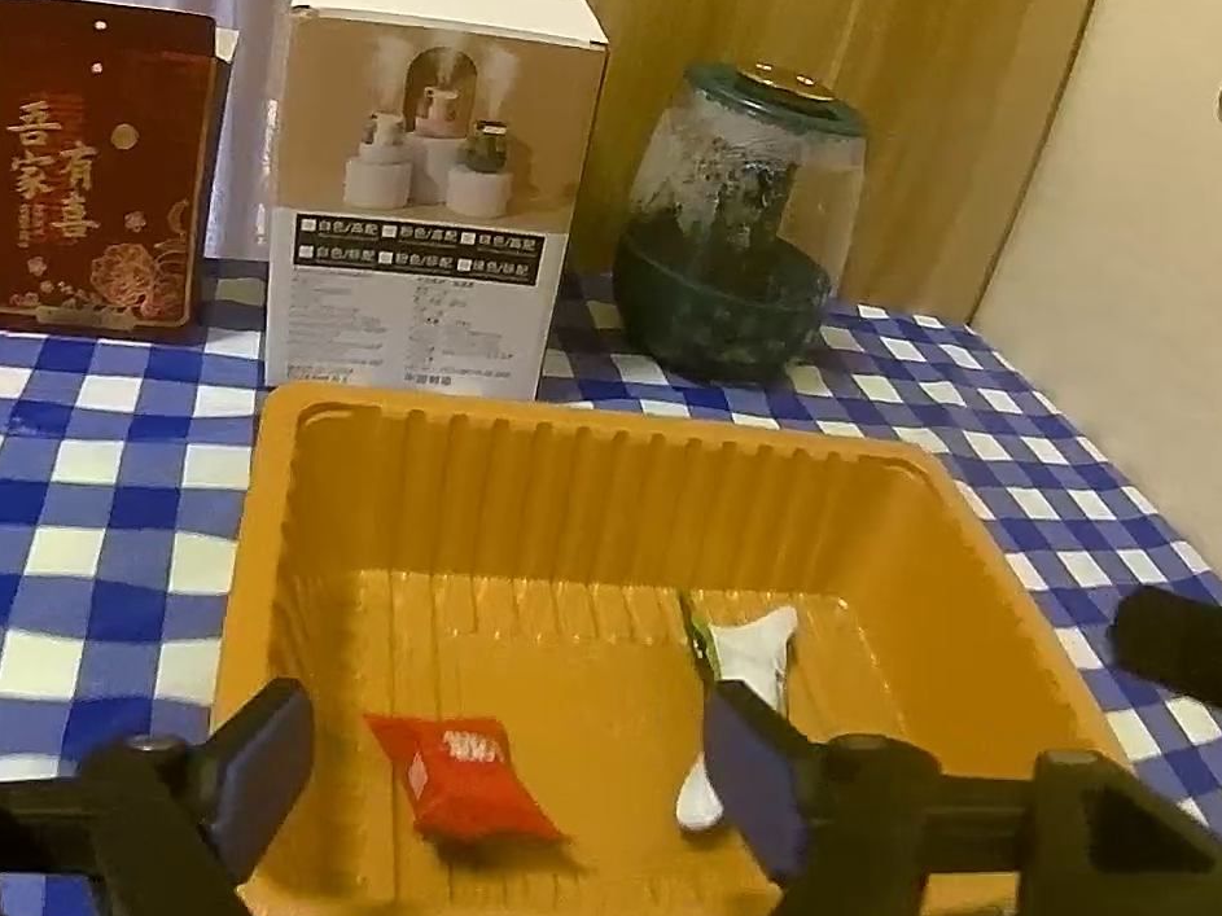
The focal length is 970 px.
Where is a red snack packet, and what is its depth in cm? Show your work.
Pixel: (465, 776)
Opposite edges: (409, 806), (511, 759)
Apparent size = √((511 - 409)² + (806 - 759)²) = 112 px
Real size ≈ 3.2 cm
Depth = focal length × real size / apparent size = 970 × 3.2 / 112 = 27.7 cm
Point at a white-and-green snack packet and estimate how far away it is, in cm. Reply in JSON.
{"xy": [739, 652], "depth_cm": 33.6}
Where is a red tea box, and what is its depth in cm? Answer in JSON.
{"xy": [96, 201], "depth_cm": 40.9}
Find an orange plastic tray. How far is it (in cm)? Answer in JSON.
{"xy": [614, 469], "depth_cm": 36.5}
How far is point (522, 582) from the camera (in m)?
0.376
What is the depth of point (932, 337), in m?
0.668
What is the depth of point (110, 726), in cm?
27.7
